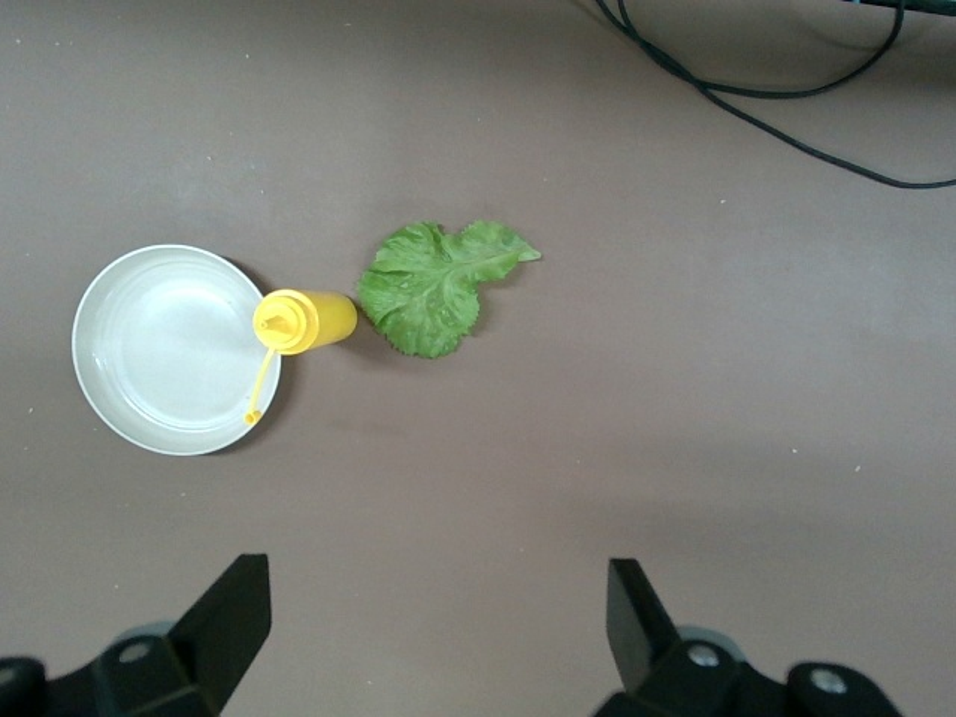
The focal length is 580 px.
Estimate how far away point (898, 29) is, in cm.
51.6
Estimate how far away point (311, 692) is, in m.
0.599
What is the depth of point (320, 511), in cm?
57.9
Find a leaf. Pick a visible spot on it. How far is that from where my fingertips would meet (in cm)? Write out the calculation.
Where the fingertips would meet: at (443, 571), depth ≈ 16.4 cm
Leaf: at (426, 272), depth ≈ 53.4 cm
Forward = object depth − fingertip depth = 53.4 − 16.4 = 37.0 cm
Right of the fingertips ≈ -4.0 cm
Down from the fingertips ≈ -14.1 cm
Total distance = √(forward² + right² + down²) = √(37.0² + (-4.0)² + (-14.1)²) = 39.8 cm
